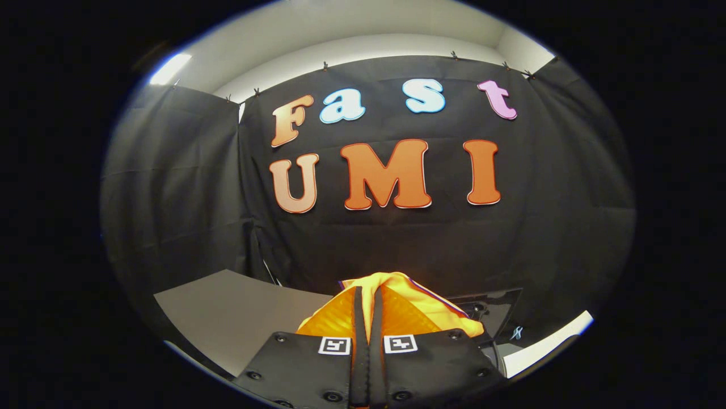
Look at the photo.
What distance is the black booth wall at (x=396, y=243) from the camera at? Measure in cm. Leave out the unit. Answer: 77.2
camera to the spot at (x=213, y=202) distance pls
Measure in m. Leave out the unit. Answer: 0.711
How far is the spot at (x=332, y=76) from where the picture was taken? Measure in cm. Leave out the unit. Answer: 77.8
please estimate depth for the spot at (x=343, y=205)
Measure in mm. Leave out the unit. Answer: 808
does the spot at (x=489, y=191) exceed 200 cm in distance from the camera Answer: no
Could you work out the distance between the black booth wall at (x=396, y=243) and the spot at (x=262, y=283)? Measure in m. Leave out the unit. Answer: 0.561
